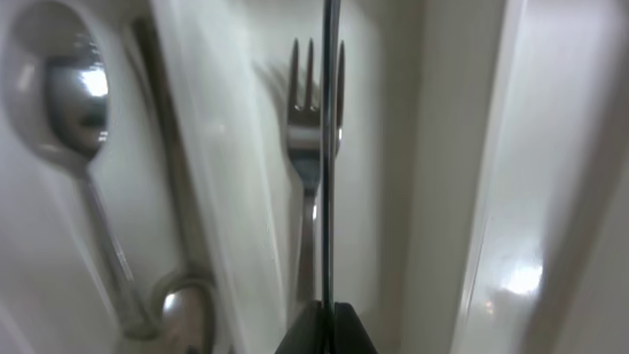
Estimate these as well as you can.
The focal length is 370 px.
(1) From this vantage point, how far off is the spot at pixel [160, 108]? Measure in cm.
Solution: about 16.6 cm
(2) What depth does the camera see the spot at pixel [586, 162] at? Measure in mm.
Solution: about 180 mm
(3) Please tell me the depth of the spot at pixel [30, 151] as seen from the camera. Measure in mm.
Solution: about 172 mm
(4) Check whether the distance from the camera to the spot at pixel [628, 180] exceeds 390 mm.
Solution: no
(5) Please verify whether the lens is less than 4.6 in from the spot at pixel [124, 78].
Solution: no
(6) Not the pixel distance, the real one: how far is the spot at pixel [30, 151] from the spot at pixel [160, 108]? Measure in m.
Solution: about 0.065 m
